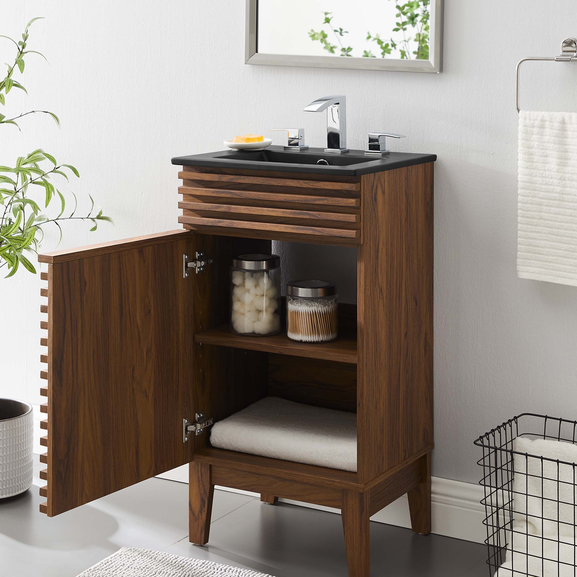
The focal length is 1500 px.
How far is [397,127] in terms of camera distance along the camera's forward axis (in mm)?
3808

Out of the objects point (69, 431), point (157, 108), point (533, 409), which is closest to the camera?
point (69, 431)

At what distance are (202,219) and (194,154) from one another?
0.85 meters

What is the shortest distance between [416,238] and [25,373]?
6.10 ft

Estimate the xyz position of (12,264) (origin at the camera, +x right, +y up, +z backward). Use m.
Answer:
(-0.72, 0.06, -3.92)

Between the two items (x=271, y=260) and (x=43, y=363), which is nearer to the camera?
(x=271, y=260)

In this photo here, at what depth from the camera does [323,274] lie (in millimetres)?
4046

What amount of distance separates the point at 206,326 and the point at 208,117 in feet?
2.42

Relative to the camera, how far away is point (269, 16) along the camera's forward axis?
398 cm

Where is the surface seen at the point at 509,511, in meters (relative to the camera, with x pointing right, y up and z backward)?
(0.54, -0.54, -3.64)

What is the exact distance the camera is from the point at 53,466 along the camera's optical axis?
3.08 m

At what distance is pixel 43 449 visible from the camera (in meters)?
4.96

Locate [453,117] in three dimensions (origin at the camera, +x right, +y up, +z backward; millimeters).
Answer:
(405, 420, -3677)

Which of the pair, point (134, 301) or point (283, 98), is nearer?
point (134, 301)

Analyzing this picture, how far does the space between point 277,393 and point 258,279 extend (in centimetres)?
66

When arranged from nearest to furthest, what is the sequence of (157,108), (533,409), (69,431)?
(69,431), (533,409), (157,108)

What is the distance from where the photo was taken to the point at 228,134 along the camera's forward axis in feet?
13.8

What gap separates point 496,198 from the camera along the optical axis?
3644 mm

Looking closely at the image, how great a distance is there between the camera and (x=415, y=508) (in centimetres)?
395

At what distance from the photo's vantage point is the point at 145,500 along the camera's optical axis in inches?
171

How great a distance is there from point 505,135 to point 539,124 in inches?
8.2

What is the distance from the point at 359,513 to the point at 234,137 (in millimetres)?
1211
